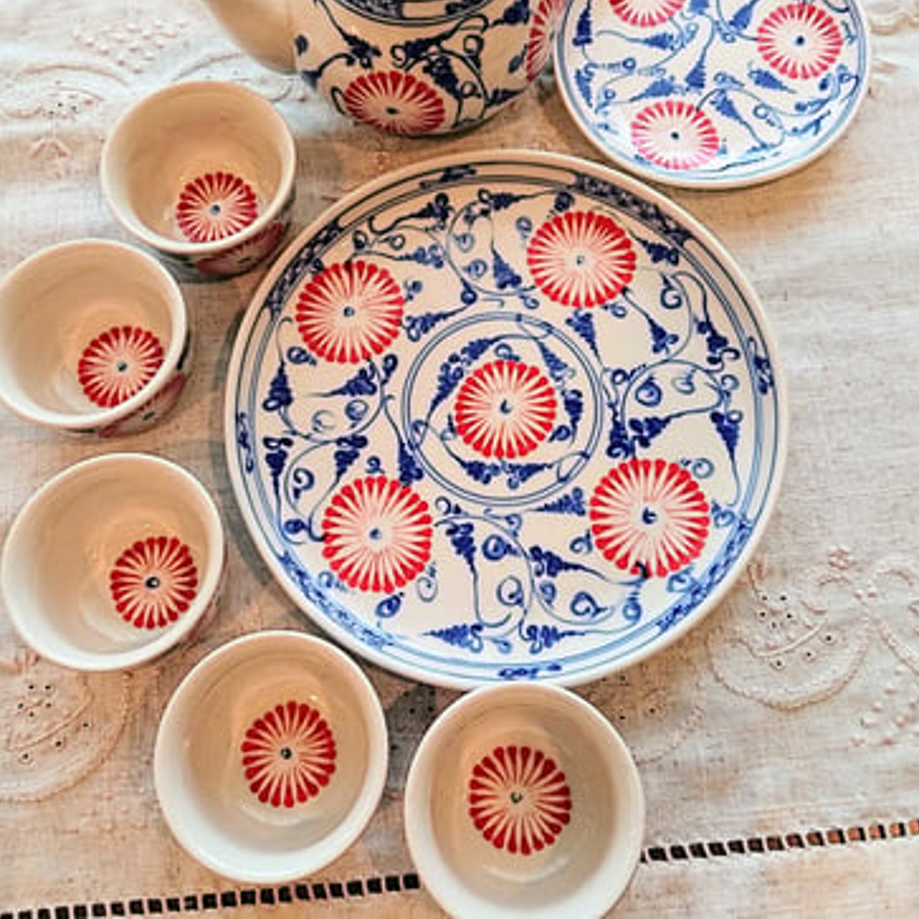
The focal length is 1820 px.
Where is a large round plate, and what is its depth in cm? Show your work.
Location: (505, 421)
Endpoints: (226, 416), (783, 421)
Size in pixels = √((783 - 226)² + (421 - 416)²) = 557 px
Actual size ≈ 19.8 cm
Distance = focal length · actual size / size in pixels = 1820 · 19.8 / 557 = 64.7 cm
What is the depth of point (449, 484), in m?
0.64
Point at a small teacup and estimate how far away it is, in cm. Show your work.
Location: (272, 758)
Endpoints: (229, 877), (315, 636)
Size in pixels = √((315 - 229)² + (877 - 636)²) = 256 px
Actual size ≈ 8.3 cm
Distance = focal length · actual size / size in pixels = 1820 · 8.3 / 256 = 59.0 cm
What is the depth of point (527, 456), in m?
0.64
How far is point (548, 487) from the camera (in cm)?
63.8
